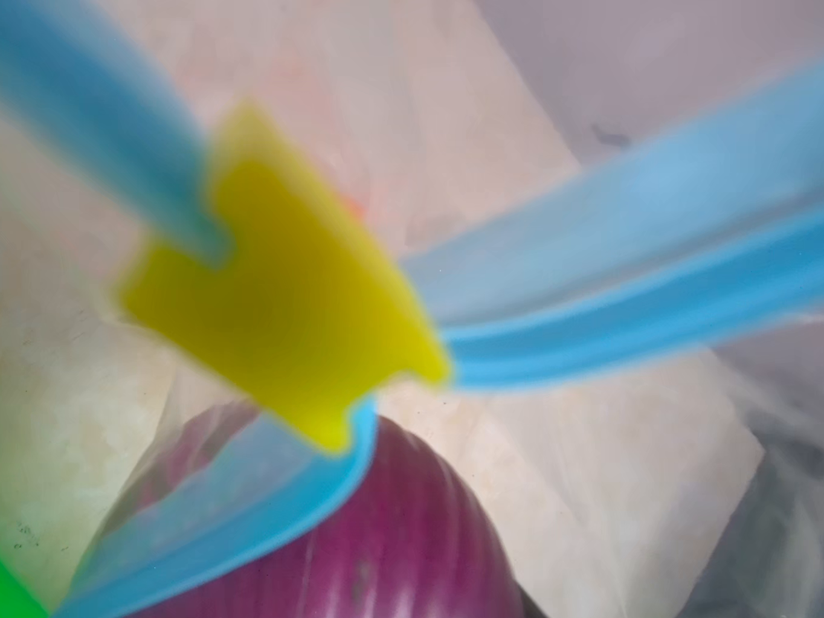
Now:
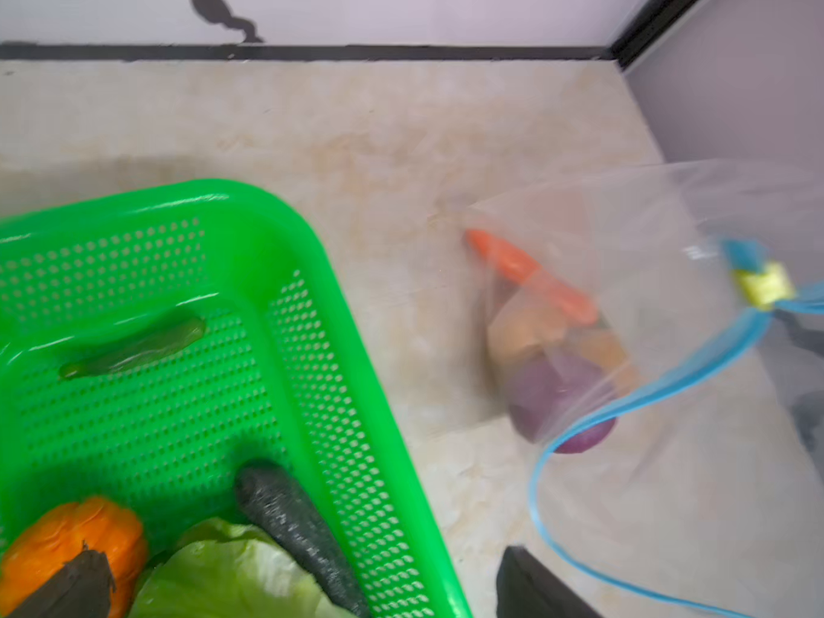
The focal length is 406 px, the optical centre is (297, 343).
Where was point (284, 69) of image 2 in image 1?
out of view
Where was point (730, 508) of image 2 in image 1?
[596, 389]
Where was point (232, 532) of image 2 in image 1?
out of view
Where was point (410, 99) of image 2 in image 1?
out of view
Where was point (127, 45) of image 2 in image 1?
out of view
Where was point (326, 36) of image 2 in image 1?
out of view
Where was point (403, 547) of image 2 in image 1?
out of view
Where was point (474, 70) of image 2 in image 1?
out of view
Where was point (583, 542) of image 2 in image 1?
hidden
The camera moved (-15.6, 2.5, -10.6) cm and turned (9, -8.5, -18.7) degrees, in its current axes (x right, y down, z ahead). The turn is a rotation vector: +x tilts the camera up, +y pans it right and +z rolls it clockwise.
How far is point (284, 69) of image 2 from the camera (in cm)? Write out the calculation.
Same point in image 1: out of view, so can't triangulate
Depth ≈ 42.3 cm
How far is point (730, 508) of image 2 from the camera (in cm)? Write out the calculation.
Same point in image 1: (596, 389)
Lens distortion: small, but non-square pixels can throw off triangulation
Depth ≈ 40.7 cm
